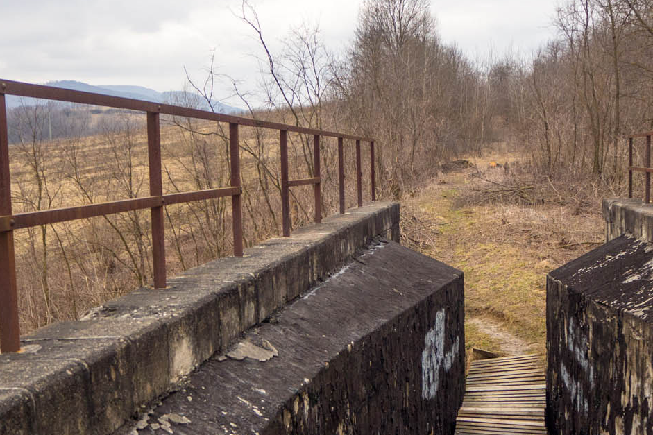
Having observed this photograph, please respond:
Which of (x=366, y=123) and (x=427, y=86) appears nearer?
(x=366, y=123)

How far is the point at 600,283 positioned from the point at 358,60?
2142cm

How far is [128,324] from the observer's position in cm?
398

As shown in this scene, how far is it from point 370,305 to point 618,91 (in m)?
17.0

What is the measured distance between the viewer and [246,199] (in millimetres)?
12231

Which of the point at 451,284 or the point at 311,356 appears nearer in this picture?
the point at 311,356

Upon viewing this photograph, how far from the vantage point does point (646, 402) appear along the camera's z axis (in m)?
6.53

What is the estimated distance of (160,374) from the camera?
3961 millimetres

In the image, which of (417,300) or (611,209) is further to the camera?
(611,209)

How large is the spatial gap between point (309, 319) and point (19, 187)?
5.53 meters

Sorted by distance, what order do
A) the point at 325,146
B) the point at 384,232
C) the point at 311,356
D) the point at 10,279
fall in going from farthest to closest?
the point at 325,146, the point at 384,232, the point at 311,356, the point at 10,279

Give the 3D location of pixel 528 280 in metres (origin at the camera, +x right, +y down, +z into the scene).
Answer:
(3.69, 1.15, 15.00)

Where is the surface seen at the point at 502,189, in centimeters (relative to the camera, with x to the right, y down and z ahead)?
(536, -87, 2524)

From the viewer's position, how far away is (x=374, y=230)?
35.7ft

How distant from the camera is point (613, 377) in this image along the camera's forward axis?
24.5 ft

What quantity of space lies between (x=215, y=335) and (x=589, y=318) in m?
5.00

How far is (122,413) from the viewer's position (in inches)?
140

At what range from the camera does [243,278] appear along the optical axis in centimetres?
533

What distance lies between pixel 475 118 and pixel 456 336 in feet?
149

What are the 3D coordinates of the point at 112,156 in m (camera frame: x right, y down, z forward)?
(-2.54, -0.72, 10.59)

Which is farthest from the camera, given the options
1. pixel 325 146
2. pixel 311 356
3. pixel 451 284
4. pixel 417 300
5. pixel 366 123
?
pixel 366 123

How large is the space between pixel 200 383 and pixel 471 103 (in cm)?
5283

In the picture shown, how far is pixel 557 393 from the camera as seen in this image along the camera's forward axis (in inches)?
373
